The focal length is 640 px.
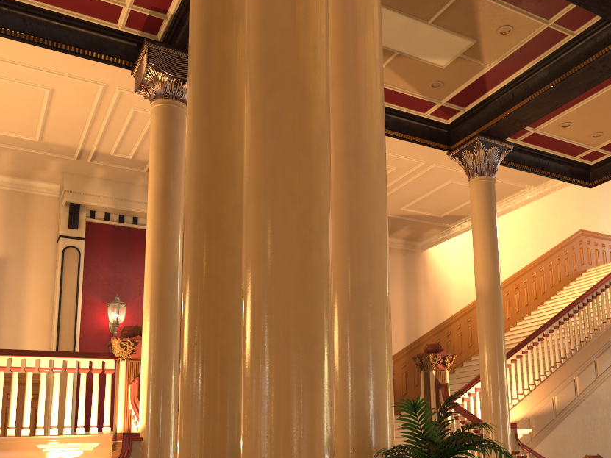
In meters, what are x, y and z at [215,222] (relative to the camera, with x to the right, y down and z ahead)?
(-0.43, -0.03, 3.19)

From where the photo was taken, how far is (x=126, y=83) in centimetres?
838

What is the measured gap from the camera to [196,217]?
3.23m

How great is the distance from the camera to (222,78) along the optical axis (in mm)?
3444

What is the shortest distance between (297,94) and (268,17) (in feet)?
1.15

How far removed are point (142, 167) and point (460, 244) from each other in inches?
305

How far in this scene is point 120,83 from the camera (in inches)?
330

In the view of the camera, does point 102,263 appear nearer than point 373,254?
No

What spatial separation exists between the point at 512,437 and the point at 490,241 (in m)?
2.60

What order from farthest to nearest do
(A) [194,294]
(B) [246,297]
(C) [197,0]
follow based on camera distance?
(C) [197,0], (A) [194,294], (B) [246,297]

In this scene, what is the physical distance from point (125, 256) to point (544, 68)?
285 inches

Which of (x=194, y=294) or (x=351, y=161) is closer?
(x=194, y=294)

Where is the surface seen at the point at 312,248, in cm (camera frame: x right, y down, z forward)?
(3, 7, 240)

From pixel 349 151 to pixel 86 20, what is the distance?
4400 mm

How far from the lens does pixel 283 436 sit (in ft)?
7.06

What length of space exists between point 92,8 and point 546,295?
1278cm

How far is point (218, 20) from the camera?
11.7ft

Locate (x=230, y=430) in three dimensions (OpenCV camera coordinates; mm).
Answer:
(-335, 924, 2888)

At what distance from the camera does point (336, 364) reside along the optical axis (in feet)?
11.1

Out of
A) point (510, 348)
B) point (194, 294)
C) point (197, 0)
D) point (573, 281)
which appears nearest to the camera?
point (194, 294)

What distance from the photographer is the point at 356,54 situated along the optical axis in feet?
12.9

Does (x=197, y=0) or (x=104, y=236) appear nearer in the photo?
(x=197, y=0)

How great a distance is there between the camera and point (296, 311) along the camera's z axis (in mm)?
2297
